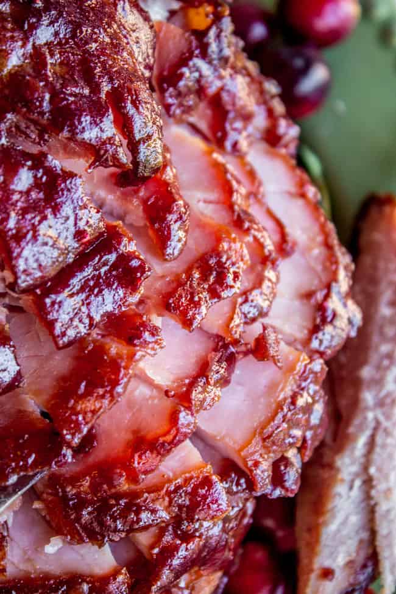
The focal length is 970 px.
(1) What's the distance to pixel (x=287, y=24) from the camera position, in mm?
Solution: about 261 mm
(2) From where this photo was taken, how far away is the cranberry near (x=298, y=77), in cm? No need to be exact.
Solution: about 25 cm
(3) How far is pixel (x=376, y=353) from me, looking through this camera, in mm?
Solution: about 224 mm
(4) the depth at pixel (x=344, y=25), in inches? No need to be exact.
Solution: about 10 in
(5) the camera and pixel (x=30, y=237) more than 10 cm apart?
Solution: yes
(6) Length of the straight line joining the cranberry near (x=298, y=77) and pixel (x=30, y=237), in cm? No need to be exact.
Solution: about 12 cm
